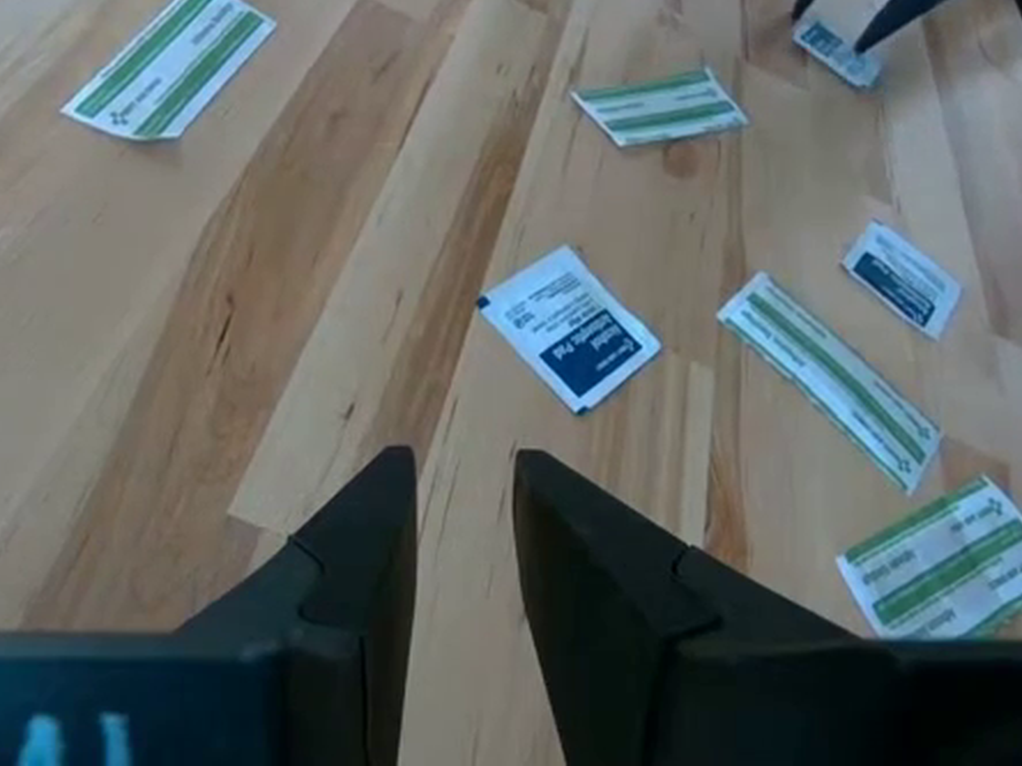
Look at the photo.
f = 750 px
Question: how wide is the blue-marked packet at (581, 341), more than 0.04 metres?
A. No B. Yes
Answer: B.

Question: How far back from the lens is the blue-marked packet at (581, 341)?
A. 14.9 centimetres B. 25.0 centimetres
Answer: B.

